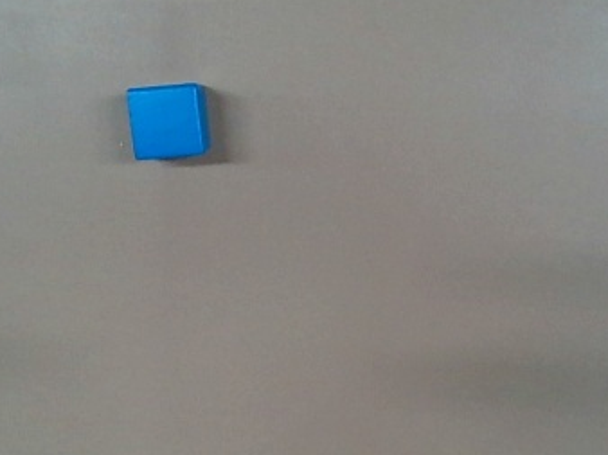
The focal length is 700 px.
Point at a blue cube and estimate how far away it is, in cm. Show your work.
Position in the image: (164, 119)
Edge pixels: (129, 126), (210, 119)
Size in pixels = √((210 − 129)² + (126 − 119)²) = 81 px
Physical size ≈ 5.6 cm
Depth = focal length × physical size ÷ size in pixels = 700 × 5.6 ÷ 81 = 48.4 cm
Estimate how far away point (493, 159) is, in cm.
53.8
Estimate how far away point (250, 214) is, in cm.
55.2
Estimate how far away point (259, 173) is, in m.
0.543
